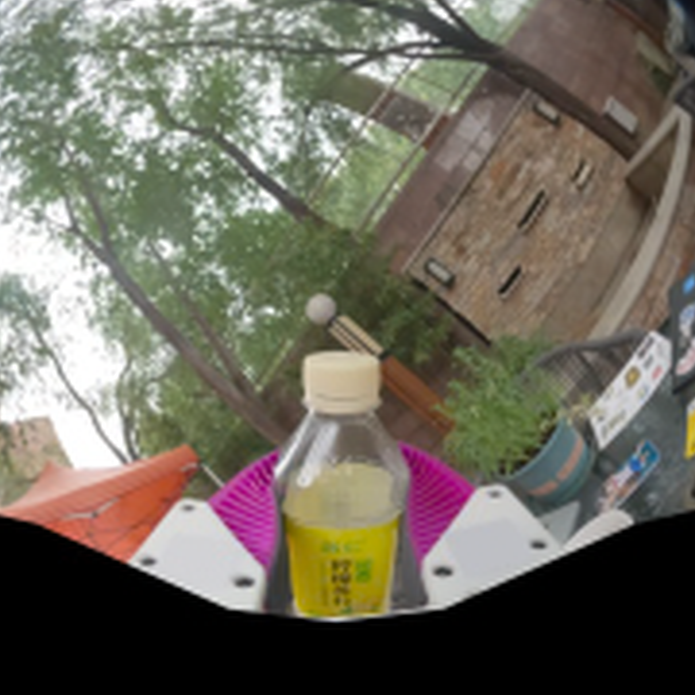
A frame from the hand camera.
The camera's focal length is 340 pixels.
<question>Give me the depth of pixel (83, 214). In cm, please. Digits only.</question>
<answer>229.8</answer>
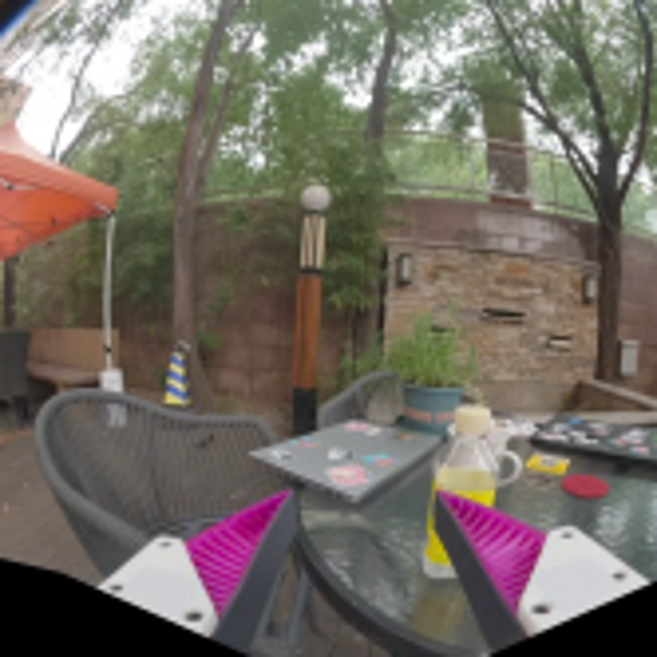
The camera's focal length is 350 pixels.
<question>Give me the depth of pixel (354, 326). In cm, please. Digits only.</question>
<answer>343.3</answer>
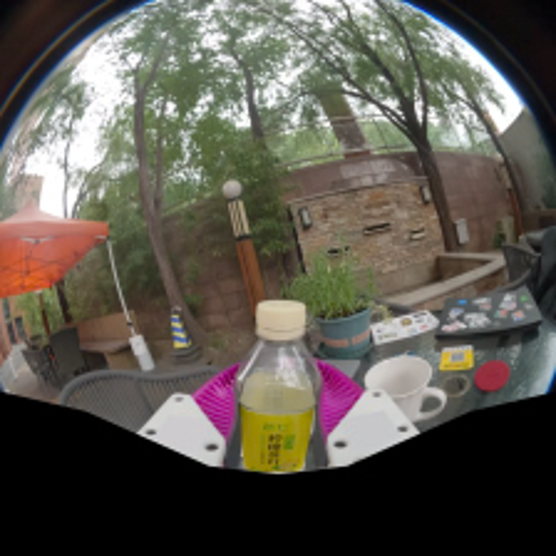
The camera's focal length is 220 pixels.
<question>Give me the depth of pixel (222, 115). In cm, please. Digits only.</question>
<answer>262.5</answer>
